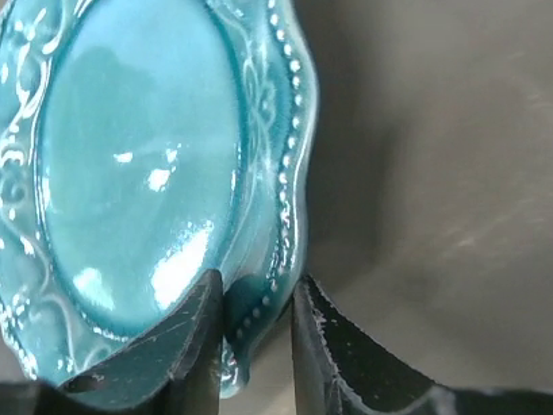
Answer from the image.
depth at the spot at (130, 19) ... 186 millimetres
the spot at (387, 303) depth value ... 152 millimetres
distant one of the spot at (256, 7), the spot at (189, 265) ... the spot at (189, 265)
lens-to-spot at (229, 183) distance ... 153 millimetres
